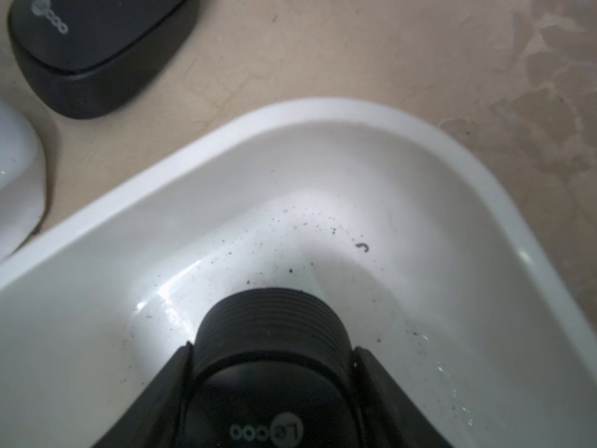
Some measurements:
**Question:** is pixel (541, 114) more distant from the lens than the ribbed black mouse at (270, 318)
**Answer:** Yes

**Question:** Of pixel (348, 302) and pixel (203, 428), is the latter farther from the camera?
**Answer:** No

**Question:** Camera-to-pixel (25, 81) range? Round it. Say it as you would aloud.
**Answer:** Five inches

